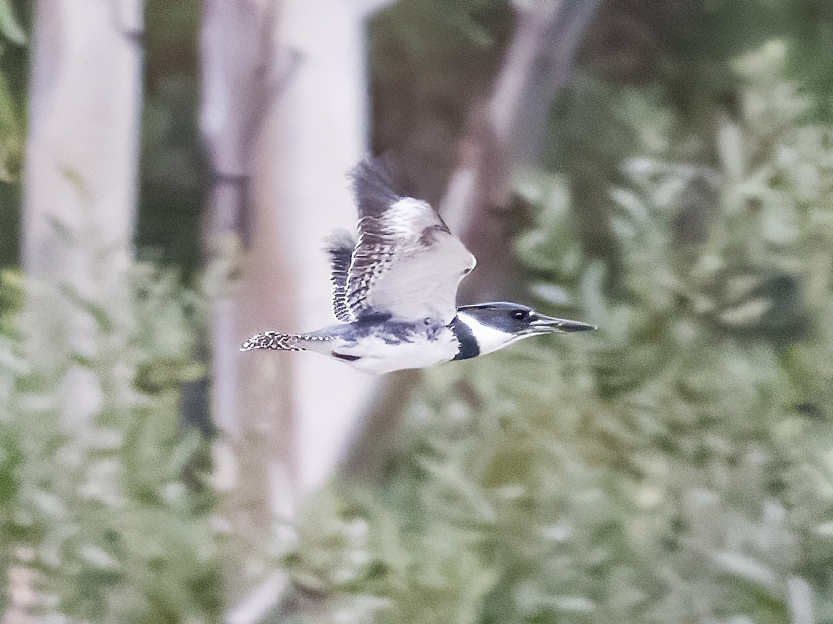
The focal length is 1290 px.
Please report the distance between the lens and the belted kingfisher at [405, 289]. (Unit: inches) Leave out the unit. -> 44.0
